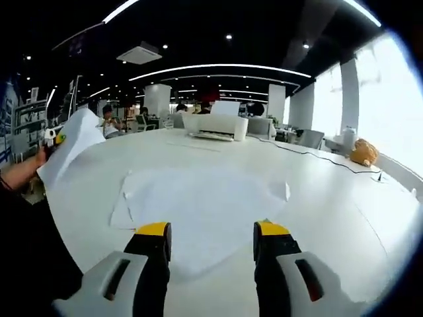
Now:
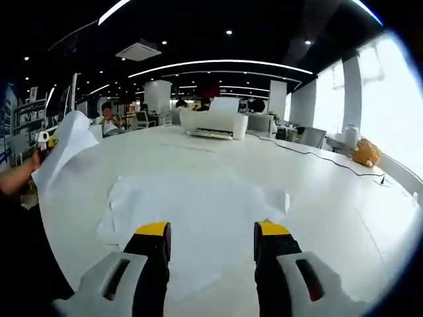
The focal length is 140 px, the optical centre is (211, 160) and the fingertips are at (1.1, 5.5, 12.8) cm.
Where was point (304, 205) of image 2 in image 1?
[303, 199]
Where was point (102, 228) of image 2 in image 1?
[116, 216]
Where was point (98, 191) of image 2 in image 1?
[107, 185]
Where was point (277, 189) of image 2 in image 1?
[278, 182]
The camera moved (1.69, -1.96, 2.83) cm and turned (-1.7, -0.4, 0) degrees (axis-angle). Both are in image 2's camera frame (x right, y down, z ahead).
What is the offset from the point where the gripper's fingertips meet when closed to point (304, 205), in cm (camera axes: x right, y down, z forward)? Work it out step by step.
Same point in image 1: (303, 199)
Lens distortion: too large to triangulate
Estimated depth ≈ 23.0 cm
Right of the camera ≈ 19.0 cm
Down from the camera ≈ 9.1 cm
From the fingertips = (right, down, depth) − fingertips = (19.0, 9.1, 23.0) − (1.1, 5.5, 12.8) = (17.9, 3.6, 10.2) cm
Between the fingers? no
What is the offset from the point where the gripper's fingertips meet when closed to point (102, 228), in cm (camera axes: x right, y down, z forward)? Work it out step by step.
Same point in image 1: (116, 216)
Lens distortion: too large to triangulate
Estimated depth ≈ 13.9 cm
Right of the camera ≈ -16.1 cm
Down from the camera ≈ 9.9 cm
From the fingertips = (right, down, depth) − fingertips = (-16.1, 9.9, 13.9) − (1.1, 5.5, 12.8) = (-17.2, 4.4, 1.1) cm
Between the fingers? no
